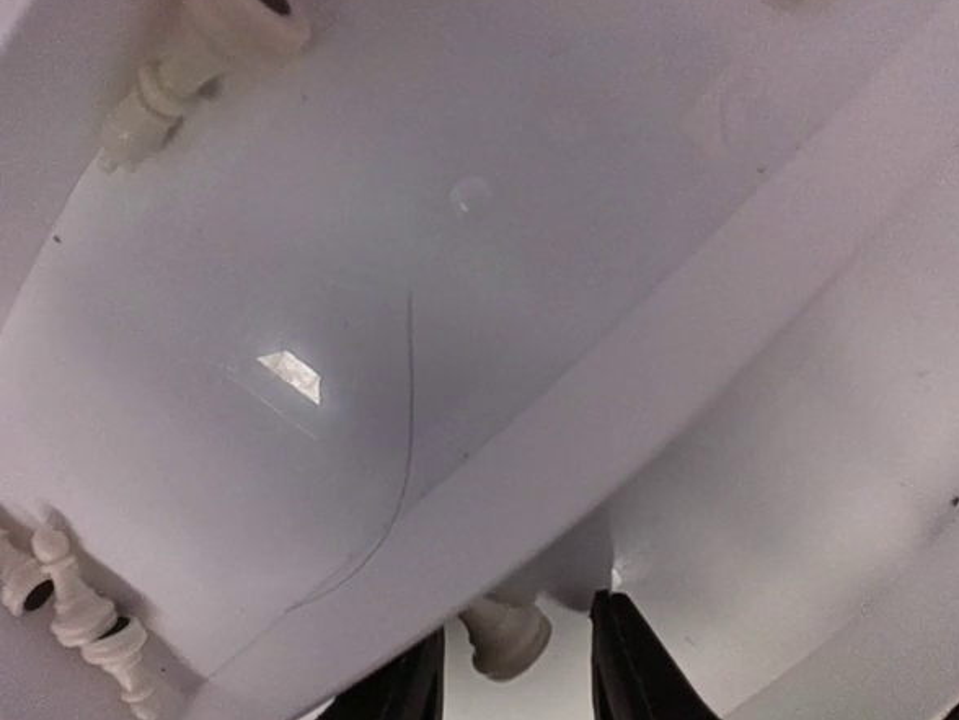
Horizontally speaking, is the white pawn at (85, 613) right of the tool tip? no
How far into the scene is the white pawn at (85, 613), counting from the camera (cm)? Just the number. 8.0
